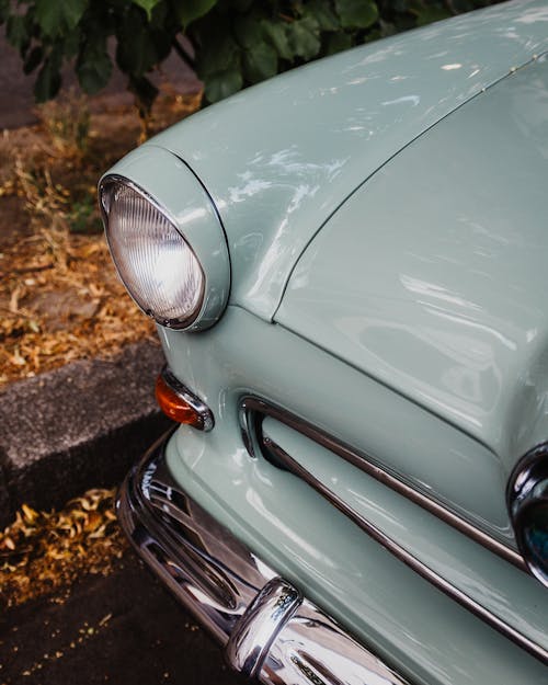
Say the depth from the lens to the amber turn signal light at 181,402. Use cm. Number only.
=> 140.7
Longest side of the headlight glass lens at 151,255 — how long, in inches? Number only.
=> 7.1
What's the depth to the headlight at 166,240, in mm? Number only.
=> 1300
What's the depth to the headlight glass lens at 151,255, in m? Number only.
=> 1.313
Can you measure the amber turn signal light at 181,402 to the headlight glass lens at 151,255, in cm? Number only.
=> 19.1
